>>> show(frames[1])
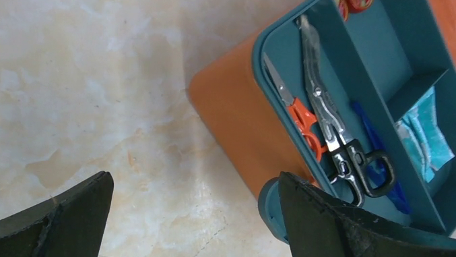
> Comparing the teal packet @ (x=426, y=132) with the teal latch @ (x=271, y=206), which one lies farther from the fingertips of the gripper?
The teal packet
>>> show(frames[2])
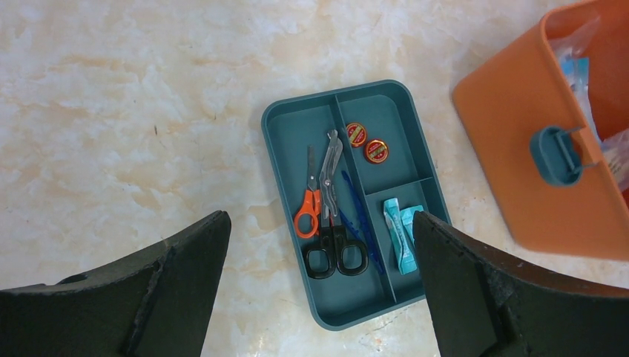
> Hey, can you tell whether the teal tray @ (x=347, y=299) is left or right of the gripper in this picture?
Right
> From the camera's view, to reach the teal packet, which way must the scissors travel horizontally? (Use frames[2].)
Right
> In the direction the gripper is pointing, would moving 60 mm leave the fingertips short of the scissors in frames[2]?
Yes
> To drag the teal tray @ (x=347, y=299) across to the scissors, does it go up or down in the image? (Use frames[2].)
Up
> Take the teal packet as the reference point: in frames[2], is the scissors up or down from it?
Up
